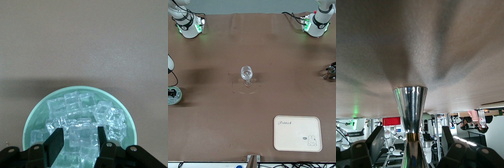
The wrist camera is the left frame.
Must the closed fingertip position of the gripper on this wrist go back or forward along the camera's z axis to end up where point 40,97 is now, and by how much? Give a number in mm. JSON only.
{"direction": "forward", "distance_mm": 45}

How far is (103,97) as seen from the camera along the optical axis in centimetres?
17.0

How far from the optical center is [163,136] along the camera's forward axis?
0.207 m

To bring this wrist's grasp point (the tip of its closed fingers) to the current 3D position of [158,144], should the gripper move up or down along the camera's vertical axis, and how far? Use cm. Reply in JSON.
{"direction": "down", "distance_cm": 3.4}

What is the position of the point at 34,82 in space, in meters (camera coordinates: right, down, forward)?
(-0.075, -0.002, 0.207)

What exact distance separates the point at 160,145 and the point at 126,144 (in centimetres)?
8.3

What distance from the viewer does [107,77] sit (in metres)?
0.204

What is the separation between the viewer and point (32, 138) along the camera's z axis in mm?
167

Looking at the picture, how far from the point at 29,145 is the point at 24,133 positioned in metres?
0.018

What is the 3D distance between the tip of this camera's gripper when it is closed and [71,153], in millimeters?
31

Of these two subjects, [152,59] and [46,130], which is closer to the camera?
[46,130]

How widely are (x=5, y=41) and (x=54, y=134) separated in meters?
0.157

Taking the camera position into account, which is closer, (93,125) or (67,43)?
(93,125)

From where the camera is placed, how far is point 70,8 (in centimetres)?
19.8

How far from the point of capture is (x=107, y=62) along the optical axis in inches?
7.95

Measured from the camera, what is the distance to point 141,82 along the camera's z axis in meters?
0.203

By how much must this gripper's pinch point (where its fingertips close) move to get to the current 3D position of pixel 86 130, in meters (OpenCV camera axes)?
(0.008, -0.002, 0.004)

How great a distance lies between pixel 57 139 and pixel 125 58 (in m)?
0.144

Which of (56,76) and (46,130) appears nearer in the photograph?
(46,130)

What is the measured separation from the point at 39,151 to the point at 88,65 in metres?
0.132

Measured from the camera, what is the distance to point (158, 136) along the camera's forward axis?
8.15 inches

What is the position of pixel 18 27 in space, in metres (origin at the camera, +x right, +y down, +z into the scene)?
(-0.097, -0.083, 0.202)

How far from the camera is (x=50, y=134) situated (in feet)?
0.560

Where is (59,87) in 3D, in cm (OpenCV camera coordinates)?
(-3.7, 0.5, 20.6)

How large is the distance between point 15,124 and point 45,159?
5.70 inches
